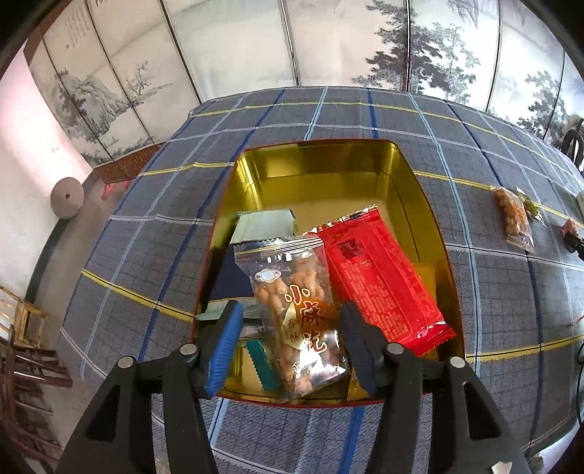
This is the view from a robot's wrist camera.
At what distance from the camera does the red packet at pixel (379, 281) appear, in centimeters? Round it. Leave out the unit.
13
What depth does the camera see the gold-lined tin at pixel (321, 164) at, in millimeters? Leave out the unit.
244
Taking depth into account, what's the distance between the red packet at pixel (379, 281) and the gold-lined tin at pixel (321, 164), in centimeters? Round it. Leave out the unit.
17
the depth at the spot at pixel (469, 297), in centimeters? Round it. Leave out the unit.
15
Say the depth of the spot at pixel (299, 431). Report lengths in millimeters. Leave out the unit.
124
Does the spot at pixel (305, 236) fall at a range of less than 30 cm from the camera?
yes
